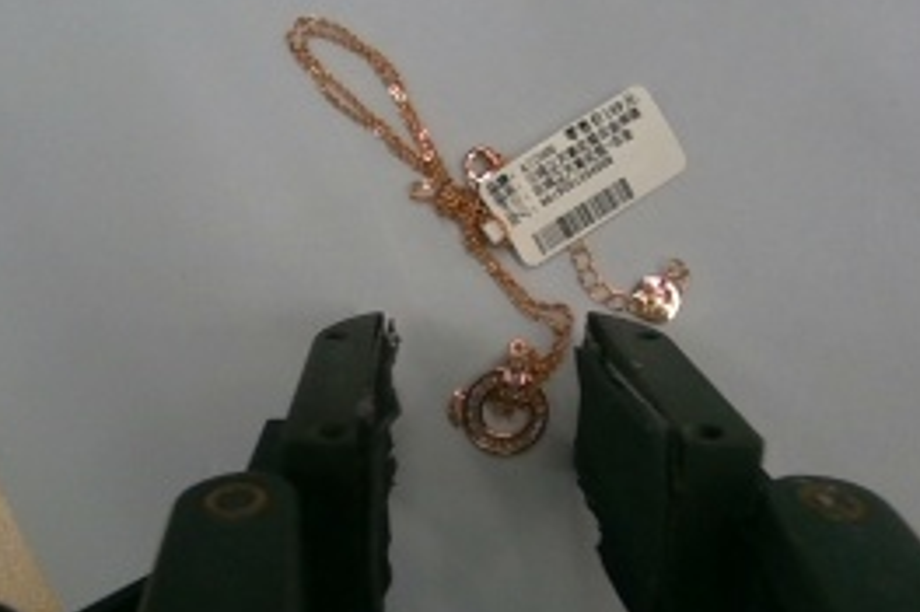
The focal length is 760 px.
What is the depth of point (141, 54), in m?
0.119
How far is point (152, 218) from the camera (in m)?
0.117
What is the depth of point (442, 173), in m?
0.117
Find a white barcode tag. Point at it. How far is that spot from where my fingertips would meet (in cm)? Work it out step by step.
Where the fingertips would meet: at (482, 379), depth ≈ 11.2 cm
White barcode tag: at (610, 155), depth ≈ 11.6 cm
Forward = object depth − fingertip depth = 11.6 − 11.2 = 0.4 cm
Right of the fingertips ≈ 2.0 cm
Down from the fingertips ≈ -3.4 cm
Distance = √(forward² + right² + down²) = √(0.4² + 2.0² + (-3.4)²) = 4.0 cm
